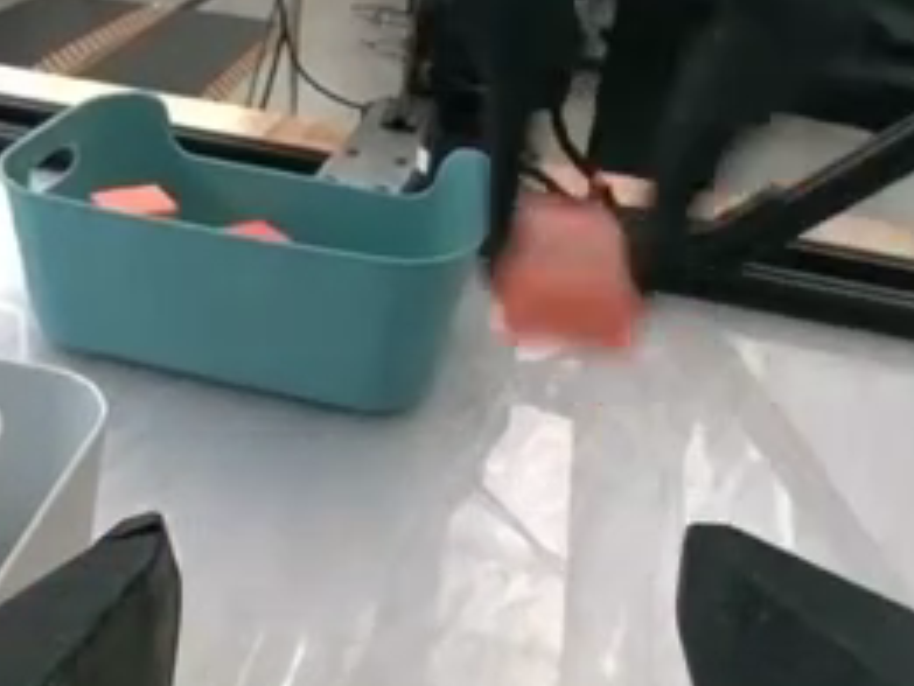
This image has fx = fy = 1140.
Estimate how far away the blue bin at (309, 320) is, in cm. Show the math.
Physical span ≈ 19.0 cm
Edges: (13, 211), (462, 289)
Span in pixels = √((462 − 13)² + (289 − 211)²) = 456 px
Distance = focal length × physical span / span in pixels = 1140 × 19.0 / 456 = 47.5 cm
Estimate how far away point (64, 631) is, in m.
0.079
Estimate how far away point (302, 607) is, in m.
0.392
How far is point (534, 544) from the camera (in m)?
0.435
